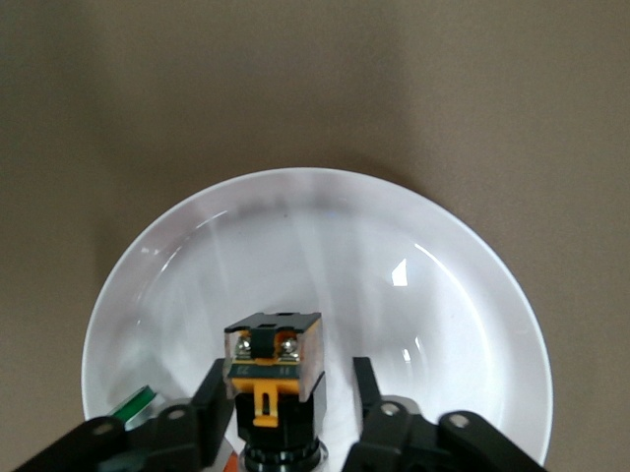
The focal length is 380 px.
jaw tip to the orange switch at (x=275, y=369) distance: 3.7 cm
